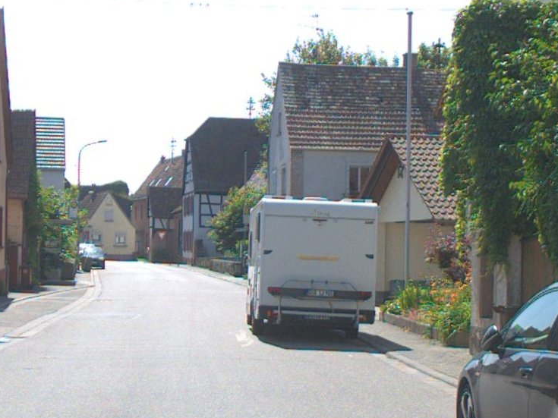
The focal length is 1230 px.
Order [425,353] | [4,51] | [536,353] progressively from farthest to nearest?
[4,51] > [425,353] > [536,353]

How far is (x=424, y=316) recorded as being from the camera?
2666 centimetres

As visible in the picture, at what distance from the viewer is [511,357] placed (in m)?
8.28

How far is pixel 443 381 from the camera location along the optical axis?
54.5ft

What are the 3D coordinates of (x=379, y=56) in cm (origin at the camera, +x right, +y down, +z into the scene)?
(517, -754, 6478)

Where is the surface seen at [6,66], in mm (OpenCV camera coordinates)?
(-9223, -4631, 41078)

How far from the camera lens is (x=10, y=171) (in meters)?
47.9

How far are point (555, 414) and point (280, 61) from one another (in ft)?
166

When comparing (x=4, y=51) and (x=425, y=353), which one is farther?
(x=4, y=51)

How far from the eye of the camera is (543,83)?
1452 centimetres

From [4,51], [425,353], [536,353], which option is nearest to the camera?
[536,353]

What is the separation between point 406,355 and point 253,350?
2.60 meters

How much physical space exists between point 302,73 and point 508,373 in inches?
1943

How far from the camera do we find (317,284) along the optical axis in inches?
943

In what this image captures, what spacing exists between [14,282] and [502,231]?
30865mm

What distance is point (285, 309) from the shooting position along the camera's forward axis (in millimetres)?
23613

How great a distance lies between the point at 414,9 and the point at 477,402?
1654 centimetres

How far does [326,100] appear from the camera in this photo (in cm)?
5621

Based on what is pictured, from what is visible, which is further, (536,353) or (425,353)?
(425,353)

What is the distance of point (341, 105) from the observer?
184ft

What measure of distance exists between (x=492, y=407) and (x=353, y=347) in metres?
13.6

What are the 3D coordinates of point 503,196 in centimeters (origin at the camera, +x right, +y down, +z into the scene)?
(335, -16, 1887)
